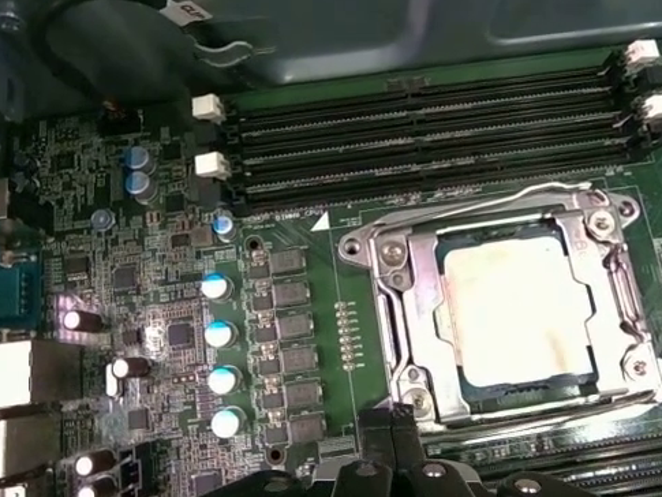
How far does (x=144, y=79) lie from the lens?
181mm

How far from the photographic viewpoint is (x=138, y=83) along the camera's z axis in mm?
183

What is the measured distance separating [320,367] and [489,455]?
57 mm

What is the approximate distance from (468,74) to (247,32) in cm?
8.0

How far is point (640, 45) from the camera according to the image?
0.172 m

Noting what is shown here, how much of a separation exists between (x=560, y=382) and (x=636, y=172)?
0.258ft

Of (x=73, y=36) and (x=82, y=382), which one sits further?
(x=82, y=382)

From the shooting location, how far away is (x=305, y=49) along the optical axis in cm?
18.2

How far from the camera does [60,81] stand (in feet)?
0.529

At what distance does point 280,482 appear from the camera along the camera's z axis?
11.0 cm

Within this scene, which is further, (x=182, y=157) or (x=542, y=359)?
(x=182, y=157)

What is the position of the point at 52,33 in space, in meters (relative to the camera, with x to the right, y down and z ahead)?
(-0.077, -0.059, 0.149)

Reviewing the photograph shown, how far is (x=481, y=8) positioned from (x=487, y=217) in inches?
2.64

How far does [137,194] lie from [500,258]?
0.119 m

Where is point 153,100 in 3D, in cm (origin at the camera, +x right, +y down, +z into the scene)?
(-6.3, -5.3, 19.4)

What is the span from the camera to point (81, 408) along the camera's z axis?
0.565 ft

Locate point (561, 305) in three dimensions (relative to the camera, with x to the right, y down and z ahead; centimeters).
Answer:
(7.2, 1.8, 16.6)

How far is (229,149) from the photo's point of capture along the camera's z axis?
0.177m

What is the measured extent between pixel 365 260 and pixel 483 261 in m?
0.038

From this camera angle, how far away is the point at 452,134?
7.33 inches

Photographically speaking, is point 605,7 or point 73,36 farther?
point 605,7
